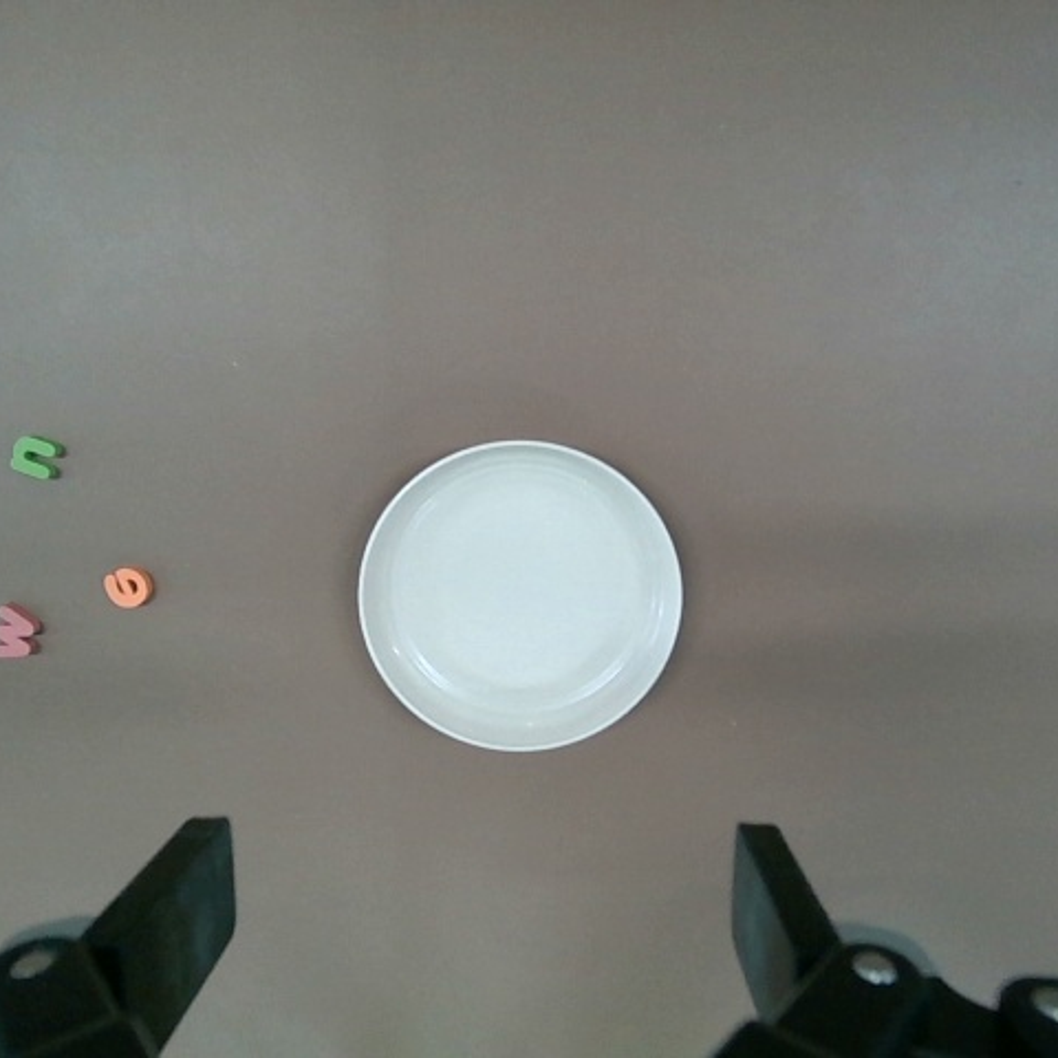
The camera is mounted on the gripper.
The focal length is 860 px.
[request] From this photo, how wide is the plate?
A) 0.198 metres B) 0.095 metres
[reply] A) 0.198 metres
